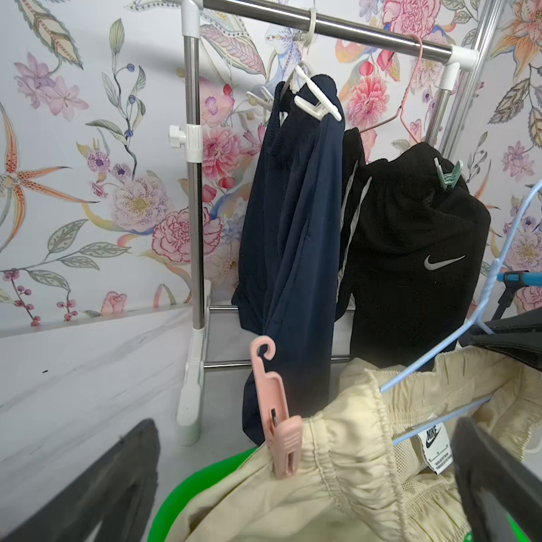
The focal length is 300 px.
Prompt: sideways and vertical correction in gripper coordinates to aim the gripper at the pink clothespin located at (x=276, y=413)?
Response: Aligning the claw with the pink clothespin located at (x=276, y=413) in the gripper's own frame takes 1.9 centimeters left and 7.0 centimeters down.

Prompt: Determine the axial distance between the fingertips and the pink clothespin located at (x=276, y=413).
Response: Along the gripper's pointing direction, the pink clothespin located at (x=276, y=413) lies ahead of the fingertips by 6.3 centimeters.

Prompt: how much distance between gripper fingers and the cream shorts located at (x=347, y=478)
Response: Measured at the fingertips, my distance to the cream shorts located at (x=347, y=478) is 12.0 centimeters.

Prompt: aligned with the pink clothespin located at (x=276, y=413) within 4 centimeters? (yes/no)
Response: No.

